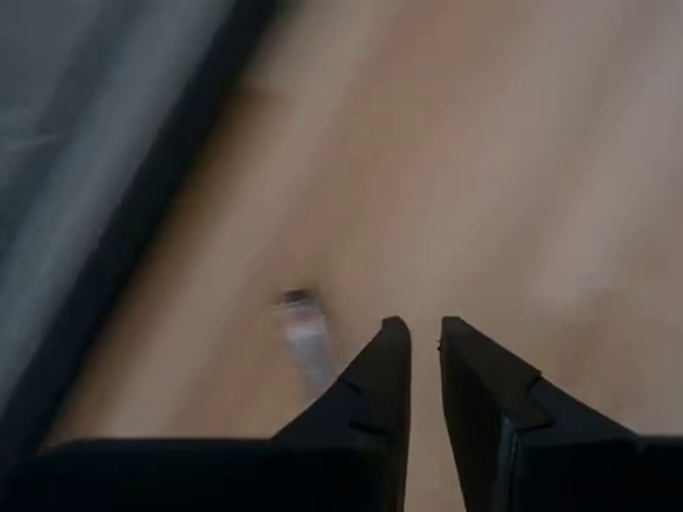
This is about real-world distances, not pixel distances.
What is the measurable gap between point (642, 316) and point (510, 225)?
52 mm

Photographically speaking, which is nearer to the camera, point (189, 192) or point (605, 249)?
point (605, 249)

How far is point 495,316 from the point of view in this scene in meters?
0.157

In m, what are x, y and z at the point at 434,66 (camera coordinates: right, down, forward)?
(0.036, -0.073, 0.174)

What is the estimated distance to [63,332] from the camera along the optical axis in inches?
7.24

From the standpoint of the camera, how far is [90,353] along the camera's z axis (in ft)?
0.633

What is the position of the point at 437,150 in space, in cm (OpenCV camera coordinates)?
(3.6, -3.9, 17.0)

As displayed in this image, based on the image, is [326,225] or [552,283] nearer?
[552,283]

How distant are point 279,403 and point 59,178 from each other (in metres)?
0.126

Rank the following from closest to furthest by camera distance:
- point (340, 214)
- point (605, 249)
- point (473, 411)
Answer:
1. point (473, 411)
2. point (605, 249)
3. point (340, 214)

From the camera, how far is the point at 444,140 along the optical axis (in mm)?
170

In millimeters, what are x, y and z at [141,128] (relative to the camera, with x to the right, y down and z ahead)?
(-78, -50, 186)

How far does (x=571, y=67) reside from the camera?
160 mm

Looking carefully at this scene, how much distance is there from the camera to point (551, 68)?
0.532ft

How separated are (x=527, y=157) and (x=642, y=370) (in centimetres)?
8.1

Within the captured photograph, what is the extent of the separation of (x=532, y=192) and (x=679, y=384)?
7.8 centimetres

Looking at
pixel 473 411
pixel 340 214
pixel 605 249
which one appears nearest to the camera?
pixel 473 411

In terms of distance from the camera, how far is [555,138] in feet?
0.521

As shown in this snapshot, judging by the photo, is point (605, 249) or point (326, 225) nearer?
point (605, 249)

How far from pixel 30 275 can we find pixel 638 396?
228 millimetres

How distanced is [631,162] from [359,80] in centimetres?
10.4

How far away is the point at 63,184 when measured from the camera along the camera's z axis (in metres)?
0.191

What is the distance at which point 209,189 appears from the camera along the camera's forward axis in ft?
0.634
